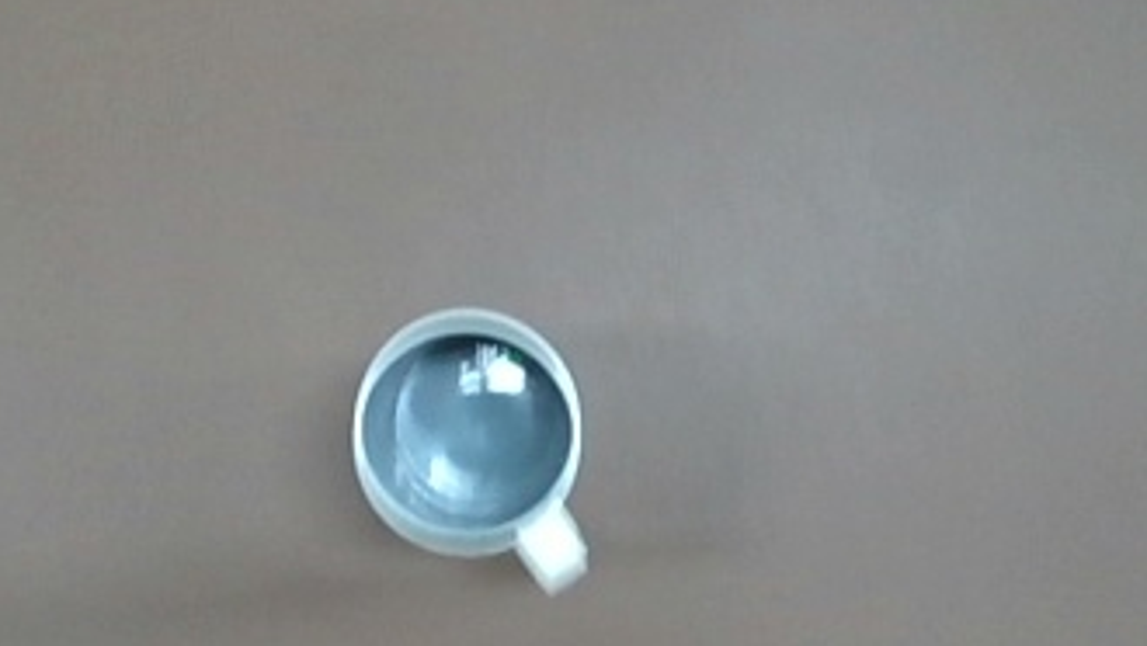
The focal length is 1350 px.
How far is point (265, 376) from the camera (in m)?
0.58
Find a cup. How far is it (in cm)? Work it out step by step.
Location: (470, 411)
Edges: (460, 310), (471, 553)
Size in pixels = √((471 − 460)² + (553 − 310)²) = 243 px
Physical size ≈ 9.7 cm
Distance from the camera = focal length × physical size / size in pixels = 1350 × 9.7 / 243 = 53.9 cm
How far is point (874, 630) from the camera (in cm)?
58.4
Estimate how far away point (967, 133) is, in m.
0.56
